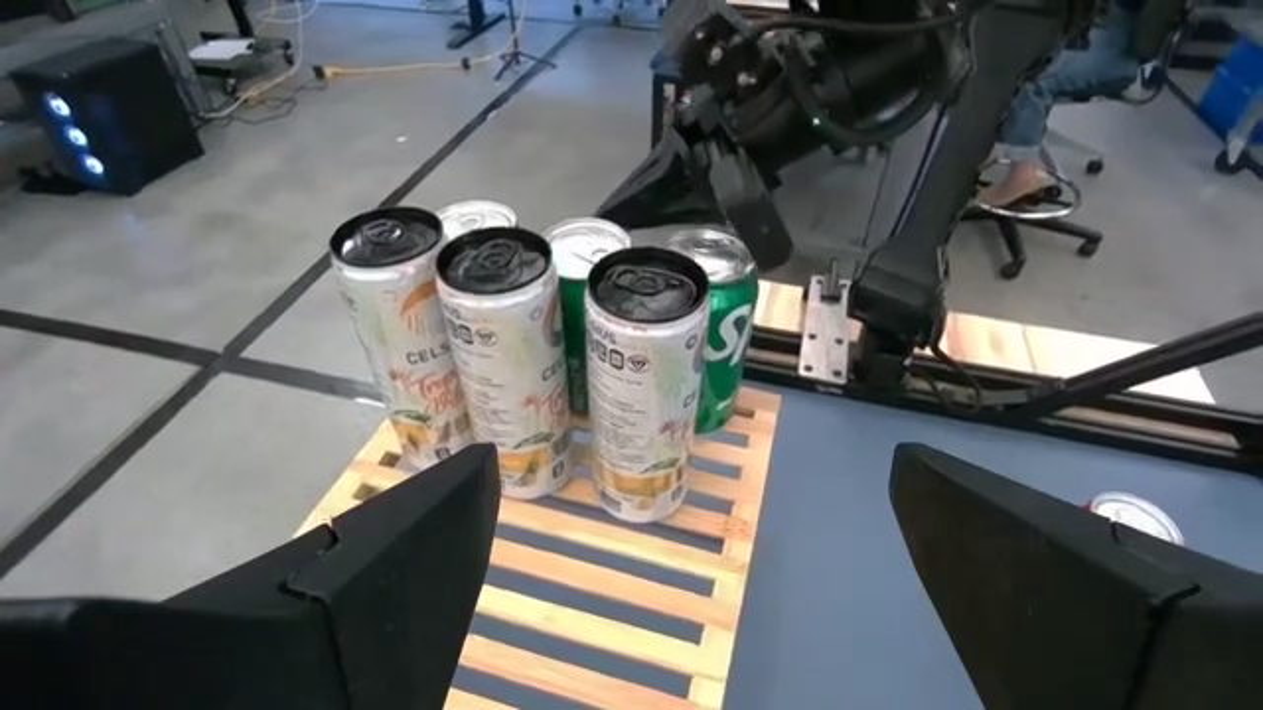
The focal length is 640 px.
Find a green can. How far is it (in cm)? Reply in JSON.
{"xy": [707, 245], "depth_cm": 33.6}
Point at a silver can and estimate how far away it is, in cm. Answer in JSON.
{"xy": [383, 247], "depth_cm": 30.5}
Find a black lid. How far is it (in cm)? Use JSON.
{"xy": [646, 283], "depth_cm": 28.6}
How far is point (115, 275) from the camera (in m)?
2.15
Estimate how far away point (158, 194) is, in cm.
254.9
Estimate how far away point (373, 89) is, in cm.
334.2
